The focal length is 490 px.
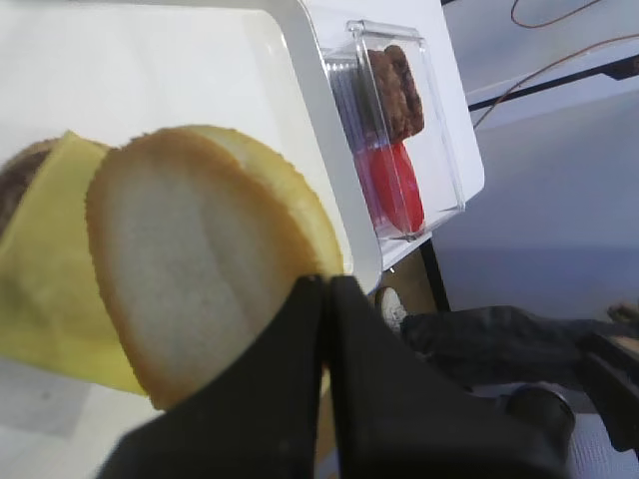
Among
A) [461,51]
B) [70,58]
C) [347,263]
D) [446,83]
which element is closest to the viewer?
[70,58]

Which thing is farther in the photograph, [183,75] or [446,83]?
[446,83]

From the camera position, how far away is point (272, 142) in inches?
14.29

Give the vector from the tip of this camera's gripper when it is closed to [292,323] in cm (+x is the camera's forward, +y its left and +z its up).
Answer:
(-2.9, 0.6, 0.8)

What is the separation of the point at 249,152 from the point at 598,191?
67.34 inches

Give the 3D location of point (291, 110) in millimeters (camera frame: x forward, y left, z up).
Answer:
(385, 23, 84)

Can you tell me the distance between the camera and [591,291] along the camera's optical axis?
5.667 feet

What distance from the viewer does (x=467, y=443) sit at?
0.171ft

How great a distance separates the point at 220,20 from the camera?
34.0cm

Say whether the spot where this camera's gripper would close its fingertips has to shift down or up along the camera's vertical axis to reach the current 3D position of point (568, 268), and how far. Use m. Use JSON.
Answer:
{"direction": "down", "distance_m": 0.156}

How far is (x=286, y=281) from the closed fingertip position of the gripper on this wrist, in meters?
0.01

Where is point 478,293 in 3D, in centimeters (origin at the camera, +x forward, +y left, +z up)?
(203.1, -65.4, -31.9)

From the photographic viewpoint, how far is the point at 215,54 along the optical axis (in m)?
0.33

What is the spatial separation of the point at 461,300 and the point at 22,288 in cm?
207.8

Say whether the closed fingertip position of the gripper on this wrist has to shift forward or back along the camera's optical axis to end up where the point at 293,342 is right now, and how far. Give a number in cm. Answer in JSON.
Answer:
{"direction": "back", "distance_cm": 3.7}

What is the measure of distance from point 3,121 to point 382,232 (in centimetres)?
29.3

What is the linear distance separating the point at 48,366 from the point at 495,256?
1.90m

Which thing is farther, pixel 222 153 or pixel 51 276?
pixel 51 276

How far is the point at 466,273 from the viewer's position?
6.716 ft

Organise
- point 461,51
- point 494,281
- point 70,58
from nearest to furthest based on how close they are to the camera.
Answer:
point 70,58 → point 461,51 → point 494,281

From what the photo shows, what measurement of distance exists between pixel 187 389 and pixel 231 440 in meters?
0.10

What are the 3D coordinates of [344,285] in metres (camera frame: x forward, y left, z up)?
(0.110, -0.005, -0.016)

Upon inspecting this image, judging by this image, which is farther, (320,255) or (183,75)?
(183,75)

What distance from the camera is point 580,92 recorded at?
3.279 feet

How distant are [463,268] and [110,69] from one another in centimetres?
193.7

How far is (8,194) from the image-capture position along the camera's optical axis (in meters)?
0.19

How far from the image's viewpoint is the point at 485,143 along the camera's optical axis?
1.72 meters
